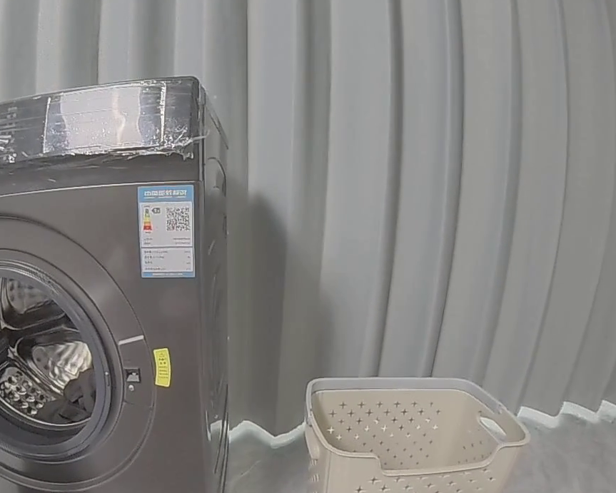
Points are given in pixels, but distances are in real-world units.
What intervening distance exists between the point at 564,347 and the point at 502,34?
1.028 m

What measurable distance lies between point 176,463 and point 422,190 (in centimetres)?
92.1

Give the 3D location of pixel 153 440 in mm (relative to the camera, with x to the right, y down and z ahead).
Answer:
(-222, 278, 456)

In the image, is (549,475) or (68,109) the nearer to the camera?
(68,109)

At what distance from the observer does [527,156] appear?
3.592ft

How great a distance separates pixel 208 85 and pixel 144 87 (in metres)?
0.530

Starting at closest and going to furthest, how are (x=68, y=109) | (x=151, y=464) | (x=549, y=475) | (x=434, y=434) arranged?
(x=68, y=109) → (x=151, y=464) → (x=434, y=434) → (x=549, y=475)

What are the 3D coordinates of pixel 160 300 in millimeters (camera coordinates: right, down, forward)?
(-182, 64, 436)

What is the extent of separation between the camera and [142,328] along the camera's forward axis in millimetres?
438

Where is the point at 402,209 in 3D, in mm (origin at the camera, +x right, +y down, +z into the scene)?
(267, -108, 1066)

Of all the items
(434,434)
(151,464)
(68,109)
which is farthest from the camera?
(434,434)

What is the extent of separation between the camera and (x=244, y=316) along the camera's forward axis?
1.034 m

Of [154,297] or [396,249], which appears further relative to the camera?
[396,249]

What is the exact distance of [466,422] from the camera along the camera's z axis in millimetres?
740

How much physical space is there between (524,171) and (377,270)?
566mm

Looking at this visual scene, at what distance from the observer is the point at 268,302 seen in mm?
1023

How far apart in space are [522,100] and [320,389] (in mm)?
1015

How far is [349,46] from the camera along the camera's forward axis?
98.4 cm

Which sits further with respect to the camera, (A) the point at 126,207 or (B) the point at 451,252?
(B) the point at 451,252

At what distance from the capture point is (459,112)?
104.5 cm

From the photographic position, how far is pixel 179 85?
0.414 meters

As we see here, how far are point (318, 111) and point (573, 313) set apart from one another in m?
1.067

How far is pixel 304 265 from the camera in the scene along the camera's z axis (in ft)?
3.402
